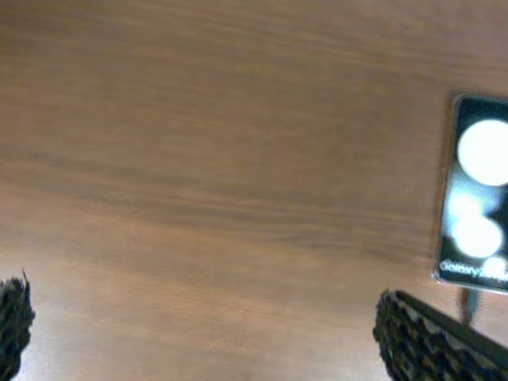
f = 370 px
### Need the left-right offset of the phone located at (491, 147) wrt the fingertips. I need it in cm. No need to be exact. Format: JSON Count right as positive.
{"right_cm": 25}

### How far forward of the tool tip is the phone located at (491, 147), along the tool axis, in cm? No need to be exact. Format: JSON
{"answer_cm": 23}

